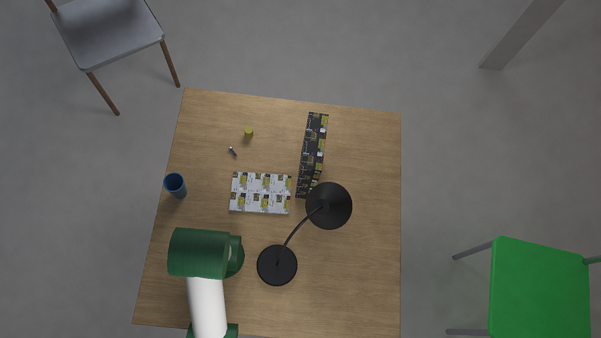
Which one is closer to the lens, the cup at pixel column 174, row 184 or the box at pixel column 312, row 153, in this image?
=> box
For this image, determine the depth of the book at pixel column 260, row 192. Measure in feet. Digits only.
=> 4.7
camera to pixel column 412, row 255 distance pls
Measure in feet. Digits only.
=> 7.3
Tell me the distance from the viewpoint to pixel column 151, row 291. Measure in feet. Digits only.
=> 4.3
